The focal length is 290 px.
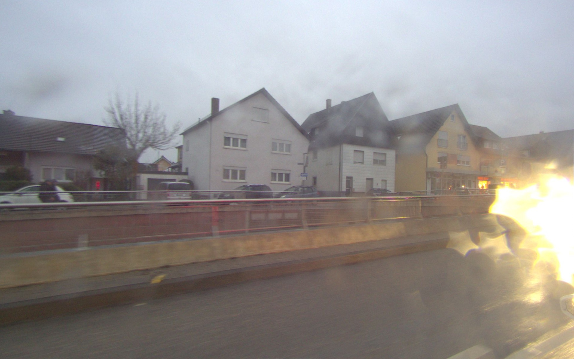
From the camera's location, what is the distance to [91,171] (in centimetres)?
2958

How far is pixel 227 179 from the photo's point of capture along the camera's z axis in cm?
2544

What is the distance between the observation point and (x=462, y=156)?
42.5 metres

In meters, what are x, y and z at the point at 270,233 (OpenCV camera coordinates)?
(-0.93, 2.43, 14.29)

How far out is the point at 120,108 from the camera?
15.2 metres

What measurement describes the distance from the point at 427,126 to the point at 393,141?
662cm

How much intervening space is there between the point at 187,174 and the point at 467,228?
26.8 metres

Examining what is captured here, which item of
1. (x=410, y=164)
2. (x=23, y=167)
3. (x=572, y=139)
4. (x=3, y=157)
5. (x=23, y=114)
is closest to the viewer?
(x=23, y=167)

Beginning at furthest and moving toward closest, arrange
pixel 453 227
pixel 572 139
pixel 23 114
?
pixel 572 139 → pixel 23 114 → pixel 453 227

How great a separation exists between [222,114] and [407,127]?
98.0 feet

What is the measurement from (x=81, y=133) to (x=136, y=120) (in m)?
20.8

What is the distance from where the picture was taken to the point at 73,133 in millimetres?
29570

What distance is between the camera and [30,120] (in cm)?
2961

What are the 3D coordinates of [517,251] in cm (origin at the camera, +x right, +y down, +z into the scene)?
(511, 150, 658)

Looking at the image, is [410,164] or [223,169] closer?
[223,169]

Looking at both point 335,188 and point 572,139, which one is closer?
point 335,188

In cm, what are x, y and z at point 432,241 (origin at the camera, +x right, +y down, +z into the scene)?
(357, 142, 732)

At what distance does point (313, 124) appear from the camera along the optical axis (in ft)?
126

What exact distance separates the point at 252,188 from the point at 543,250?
40.5ft

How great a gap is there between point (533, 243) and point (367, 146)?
28978 millimetres

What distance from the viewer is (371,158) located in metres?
36.0

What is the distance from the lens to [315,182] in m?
38.0
